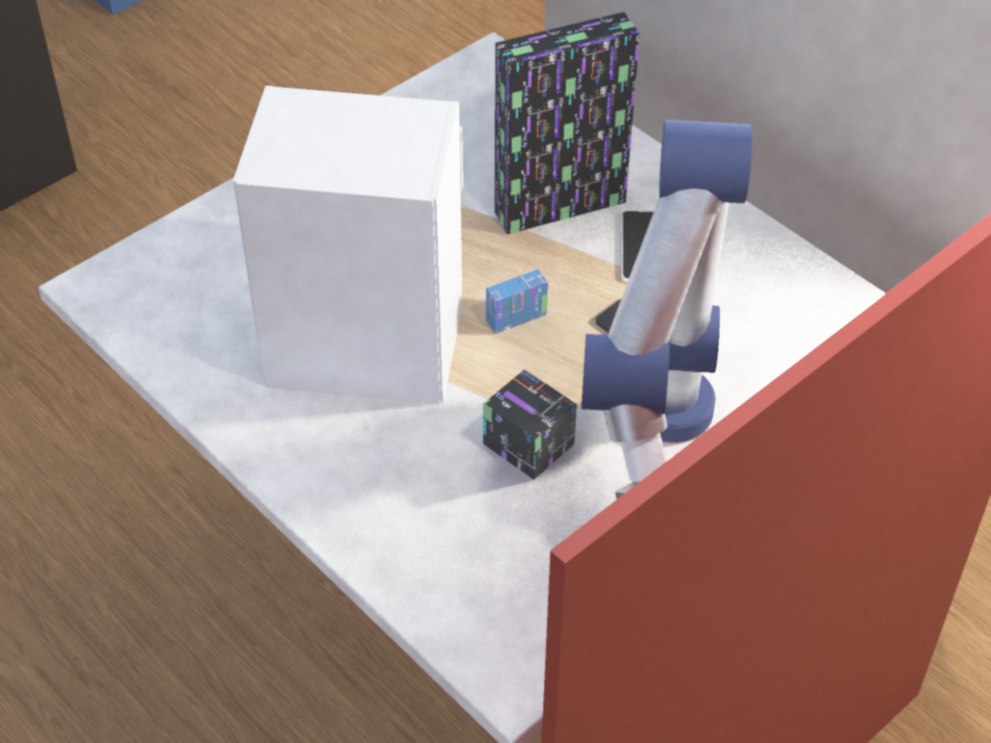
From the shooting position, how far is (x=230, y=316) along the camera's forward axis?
2.355 m

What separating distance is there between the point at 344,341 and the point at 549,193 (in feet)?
1.422

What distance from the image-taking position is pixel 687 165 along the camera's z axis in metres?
1.822

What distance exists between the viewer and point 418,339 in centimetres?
215.8

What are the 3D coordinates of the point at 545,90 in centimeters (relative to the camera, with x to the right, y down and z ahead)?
(6.8, -38.1, 229.1)

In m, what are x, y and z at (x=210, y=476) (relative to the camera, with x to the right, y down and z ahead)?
(-0.537, 0.198, 3.186)

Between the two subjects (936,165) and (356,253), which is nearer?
(356,253)

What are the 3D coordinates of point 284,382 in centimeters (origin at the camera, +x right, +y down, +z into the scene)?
(-28.2, 1.5, 225.6)

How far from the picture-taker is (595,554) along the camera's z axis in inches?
62.30

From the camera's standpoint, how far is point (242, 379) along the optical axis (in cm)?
227.7

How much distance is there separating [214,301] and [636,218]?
623 millimetres

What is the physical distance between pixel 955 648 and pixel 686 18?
1.190m

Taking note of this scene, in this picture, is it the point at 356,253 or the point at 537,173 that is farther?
the point at 537,173

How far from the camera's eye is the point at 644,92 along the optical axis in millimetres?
2785

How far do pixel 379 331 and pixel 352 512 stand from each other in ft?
0.763

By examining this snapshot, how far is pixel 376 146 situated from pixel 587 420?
0.469m

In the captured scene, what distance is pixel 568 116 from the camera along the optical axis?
234.2cm

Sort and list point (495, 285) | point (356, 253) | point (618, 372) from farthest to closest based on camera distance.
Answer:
point (495, 285), point (356, 253), point (618, 372)

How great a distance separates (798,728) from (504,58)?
1050 mm

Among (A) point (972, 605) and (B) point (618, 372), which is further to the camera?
(A) point (972, 605)

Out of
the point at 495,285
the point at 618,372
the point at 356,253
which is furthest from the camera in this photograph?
the point at 495,285

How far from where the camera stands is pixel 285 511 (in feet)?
6.988

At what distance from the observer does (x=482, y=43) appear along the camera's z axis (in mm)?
2769
